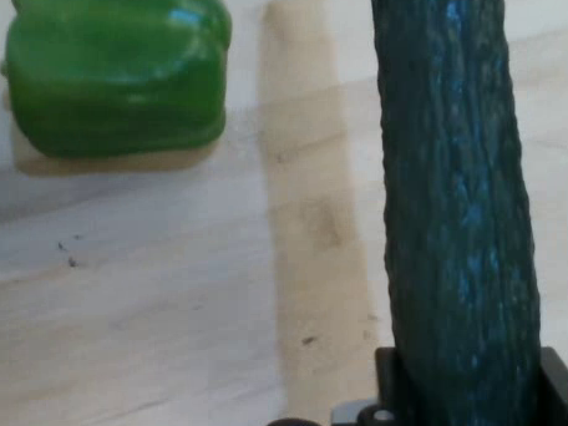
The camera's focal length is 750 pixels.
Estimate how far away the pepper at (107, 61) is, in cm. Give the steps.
Actual size ≈ 7.5 cm
Opposite edges: (5, 53), (226, 71)
Size in the image = √((226 − 5)² + (71 − 53)²) = 222 px
Distance = focal length × actual size / size in the image = 750 × 7.5 / 222 = 25.3 cm
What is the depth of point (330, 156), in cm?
32.8
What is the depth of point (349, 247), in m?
0.318
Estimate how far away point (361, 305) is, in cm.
31.2
